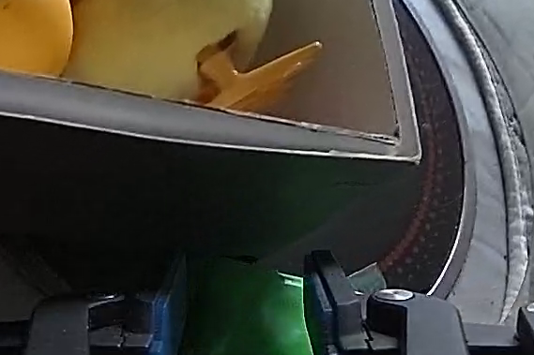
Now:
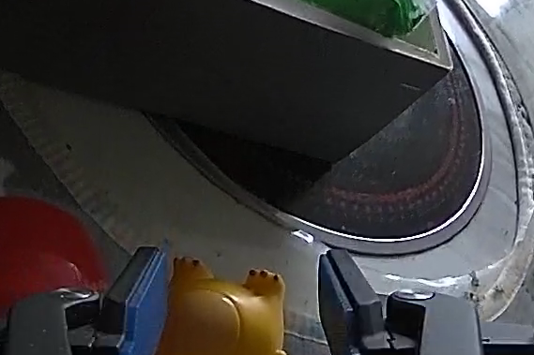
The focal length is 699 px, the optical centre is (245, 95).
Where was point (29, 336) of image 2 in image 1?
on the gripper
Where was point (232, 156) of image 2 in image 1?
[108, 278]
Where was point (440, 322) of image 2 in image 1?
on the gripper
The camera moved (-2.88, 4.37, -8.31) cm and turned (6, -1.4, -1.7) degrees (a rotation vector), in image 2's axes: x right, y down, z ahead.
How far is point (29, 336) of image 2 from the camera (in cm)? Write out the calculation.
Match in image 1: it moves with the camera, so can't triangulate
Depth ≈ 8.5 cm
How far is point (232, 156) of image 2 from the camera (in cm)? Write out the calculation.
Match in image 1: (108, 278)
Lens distortion: too large to triangulate
Depth ≈ 25.7 cm
